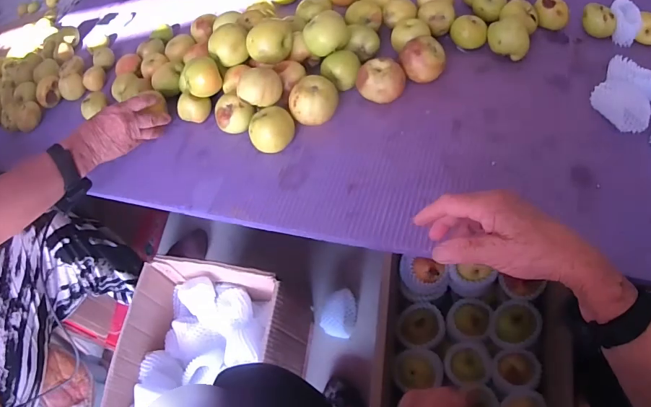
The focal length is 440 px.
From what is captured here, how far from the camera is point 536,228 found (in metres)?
0.31

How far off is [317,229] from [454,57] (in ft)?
1.15

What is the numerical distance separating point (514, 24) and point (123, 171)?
0.65 meters

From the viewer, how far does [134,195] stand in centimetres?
62.9

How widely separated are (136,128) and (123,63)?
25.7cm

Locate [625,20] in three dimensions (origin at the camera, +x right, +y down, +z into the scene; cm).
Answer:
(49.7, -31.9, 57.7)

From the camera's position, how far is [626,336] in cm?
27.5

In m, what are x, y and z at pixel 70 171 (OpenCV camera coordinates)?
(-0.370, -0.047, 0.563)

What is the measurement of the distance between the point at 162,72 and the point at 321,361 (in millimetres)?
633

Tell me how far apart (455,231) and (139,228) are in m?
0.86

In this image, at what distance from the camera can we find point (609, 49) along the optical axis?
607 millimetres

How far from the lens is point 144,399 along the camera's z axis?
2.149 feet

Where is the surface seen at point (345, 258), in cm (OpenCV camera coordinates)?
(4.3, 12.1, 97.9)

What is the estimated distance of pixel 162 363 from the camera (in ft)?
2.49

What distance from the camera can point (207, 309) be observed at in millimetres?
783

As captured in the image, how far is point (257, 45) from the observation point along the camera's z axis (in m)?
0.61

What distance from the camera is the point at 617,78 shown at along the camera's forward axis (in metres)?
0.51
